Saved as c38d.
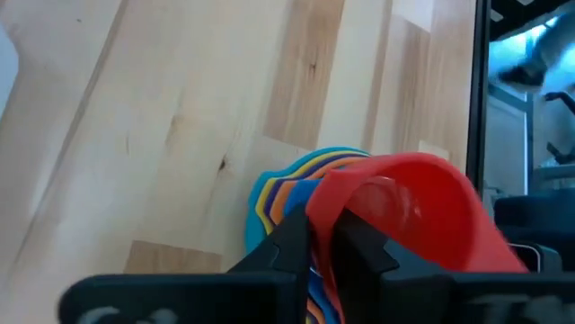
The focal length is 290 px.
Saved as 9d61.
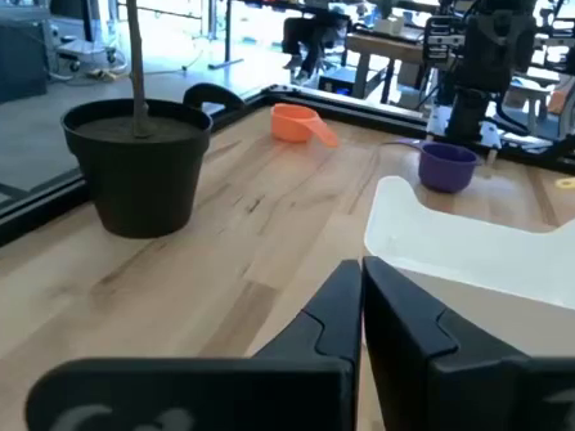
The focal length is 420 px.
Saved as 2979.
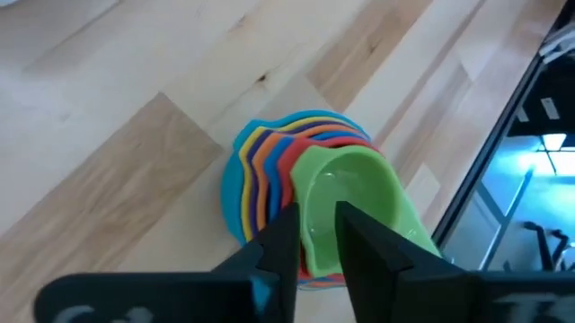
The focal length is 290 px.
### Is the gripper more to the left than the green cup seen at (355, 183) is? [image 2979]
yes

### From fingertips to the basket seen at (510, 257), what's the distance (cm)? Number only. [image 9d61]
33.8

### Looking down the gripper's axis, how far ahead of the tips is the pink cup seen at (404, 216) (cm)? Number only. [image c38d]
1.0

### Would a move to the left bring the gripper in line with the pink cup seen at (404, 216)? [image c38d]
no

